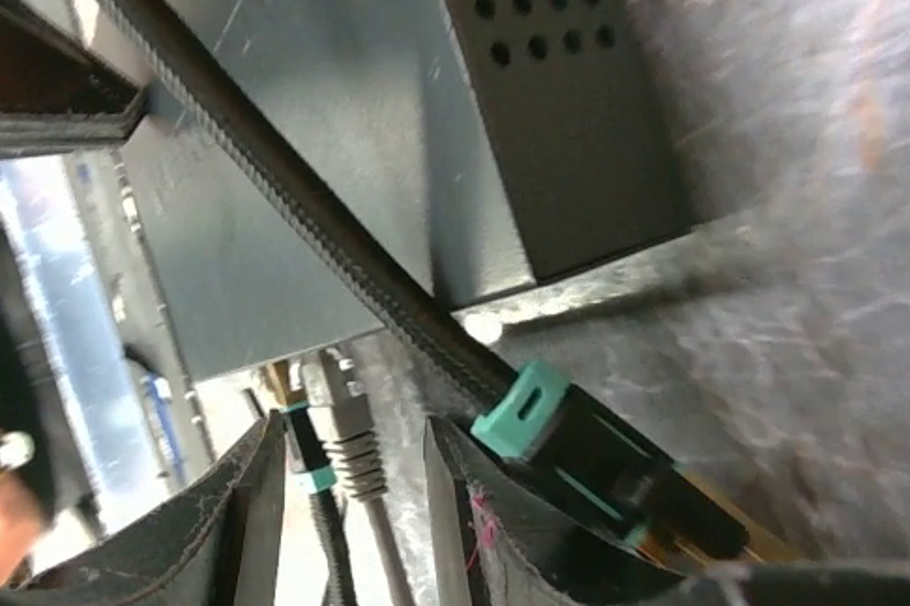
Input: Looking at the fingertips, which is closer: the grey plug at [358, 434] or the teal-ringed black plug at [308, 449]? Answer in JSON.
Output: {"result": "grey plug"}
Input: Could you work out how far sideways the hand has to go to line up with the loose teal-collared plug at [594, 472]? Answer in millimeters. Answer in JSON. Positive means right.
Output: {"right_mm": 29}
